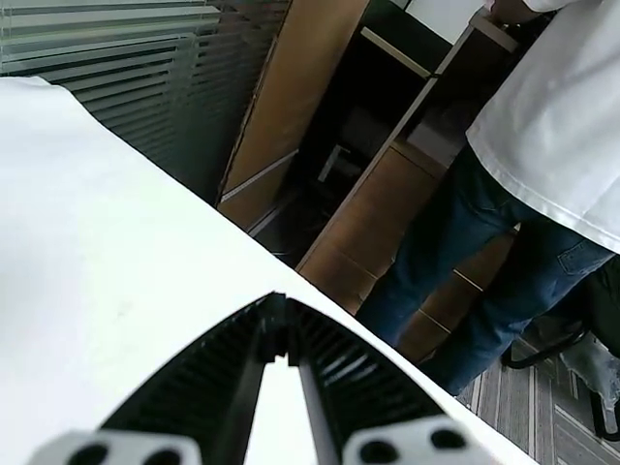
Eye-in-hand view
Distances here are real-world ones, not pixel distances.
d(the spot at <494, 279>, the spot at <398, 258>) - 24 cm
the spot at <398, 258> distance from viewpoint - 114 cm
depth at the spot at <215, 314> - 42 cm
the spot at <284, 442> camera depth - 37 cm
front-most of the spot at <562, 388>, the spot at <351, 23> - the spot at <351, 23>
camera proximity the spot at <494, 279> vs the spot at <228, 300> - the spot at <228, 300>
